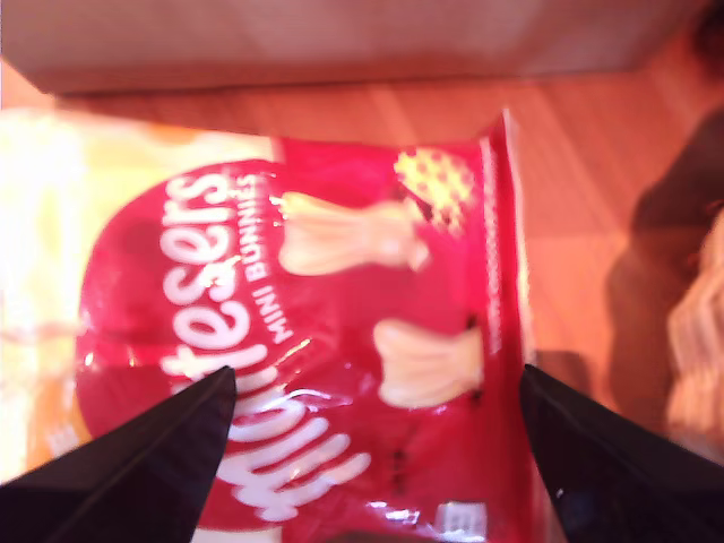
Which object lies further away from the lens, the surface at (594, 172) or the surface at (92, 373)?
Answer:
It would be the surface at (594, 172).
how far away is the surface at (520, 503) from the camera in this shot
I need it in inches. No need to be exact.
Answer:
The camera is 5 inches from the surface at (520, 503).
Say the depth of the surface at (283, 330). I need it in inches. No need to be exact.
Answer:
It's about 5 inches away.
Could you estimate how far the surface at (310, 513) is from the camera, in inches? No need to be exact.
Answer:
5 inches or so.
How far is the surface at (283, 330) located from the surface at (544, 156), in inches? No need to be exact.
Answer:
Estimated: 4 inches.
Work out which of the surface at (544, 156) and the surface at (358, 515) is closer to the camera.
Answer:
Should be the surface at (358, 515).
how far the surface at (594, 172) from the surface at (358, 515)
I need it in inches. No need to be exact.
Answer:
Somewhere around 5 inches.
